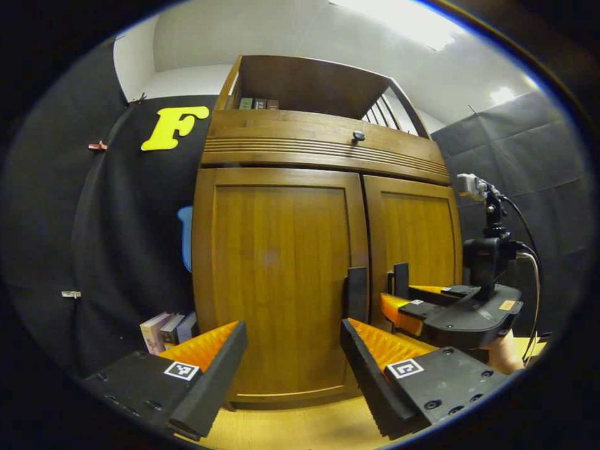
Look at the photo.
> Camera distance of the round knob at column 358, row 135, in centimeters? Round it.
~34 cm
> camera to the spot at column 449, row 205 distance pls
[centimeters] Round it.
~39 cm
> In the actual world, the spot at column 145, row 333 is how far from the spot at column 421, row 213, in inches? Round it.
~27 in
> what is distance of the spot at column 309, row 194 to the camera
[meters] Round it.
~0.32 m
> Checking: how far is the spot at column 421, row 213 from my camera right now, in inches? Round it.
~14 in
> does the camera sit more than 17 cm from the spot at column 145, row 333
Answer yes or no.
Yes
